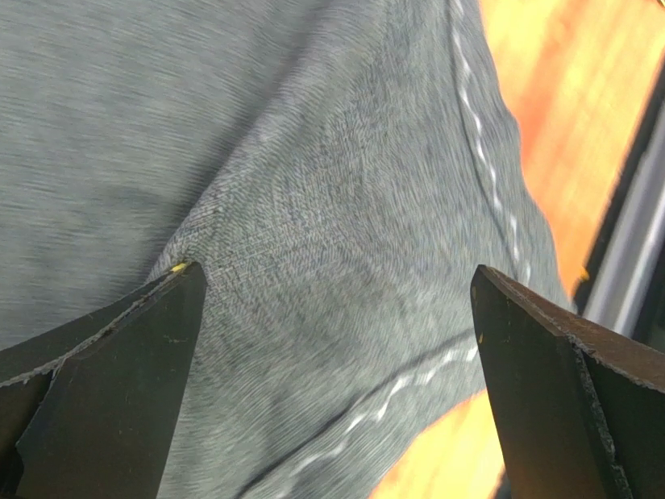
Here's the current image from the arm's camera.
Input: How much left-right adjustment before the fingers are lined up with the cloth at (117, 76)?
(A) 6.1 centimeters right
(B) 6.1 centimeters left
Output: B
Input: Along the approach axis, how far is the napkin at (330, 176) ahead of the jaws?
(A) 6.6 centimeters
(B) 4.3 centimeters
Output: B
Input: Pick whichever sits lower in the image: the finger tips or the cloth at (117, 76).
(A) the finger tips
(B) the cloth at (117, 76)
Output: A
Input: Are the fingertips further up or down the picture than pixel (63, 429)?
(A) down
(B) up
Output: B
